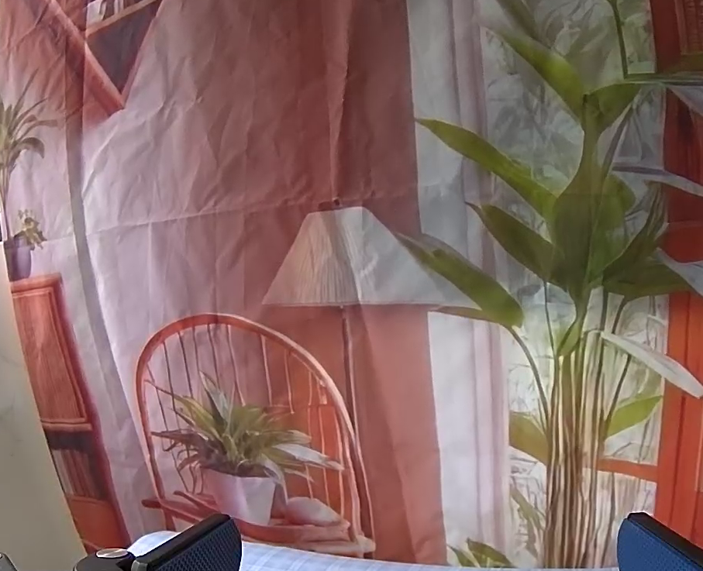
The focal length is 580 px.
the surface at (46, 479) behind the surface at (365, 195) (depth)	48.8cm
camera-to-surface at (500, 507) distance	72.6cm
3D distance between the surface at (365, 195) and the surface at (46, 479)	105.9cm
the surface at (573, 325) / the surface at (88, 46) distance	89.2cm
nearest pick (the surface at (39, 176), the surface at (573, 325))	the surface at (573, 325)
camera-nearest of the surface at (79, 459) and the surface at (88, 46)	the surface at (88, 46)
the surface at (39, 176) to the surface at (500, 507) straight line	97.9cm
